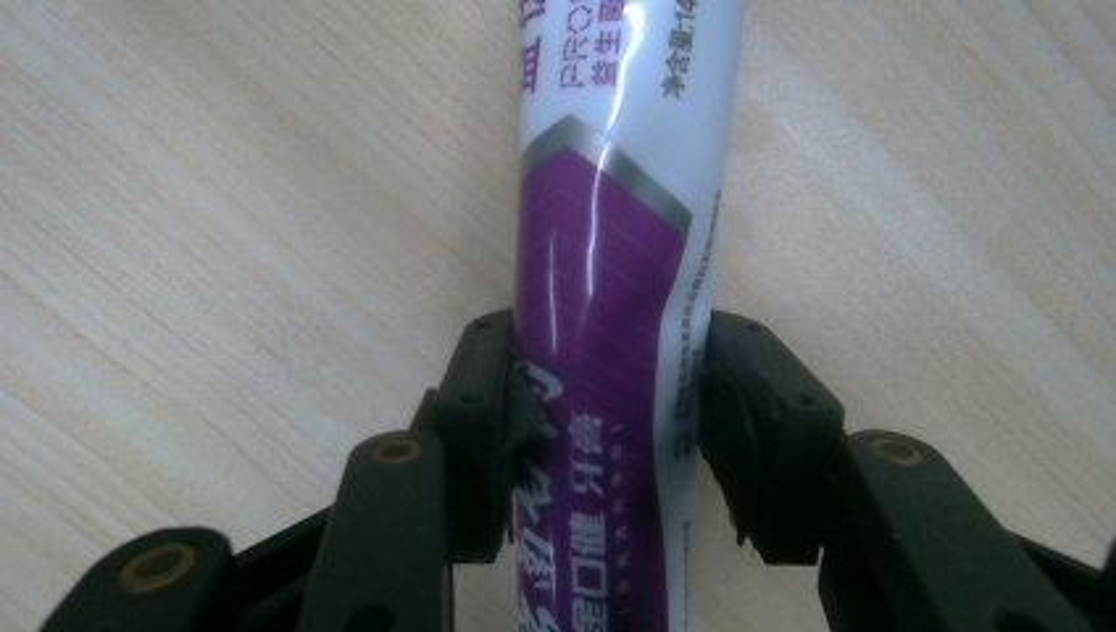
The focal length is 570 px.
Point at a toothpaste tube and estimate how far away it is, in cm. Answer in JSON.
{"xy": [630, 59], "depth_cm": 7.1}
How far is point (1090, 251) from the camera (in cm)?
10.6
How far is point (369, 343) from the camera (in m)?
0.114
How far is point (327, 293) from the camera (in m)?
0.112
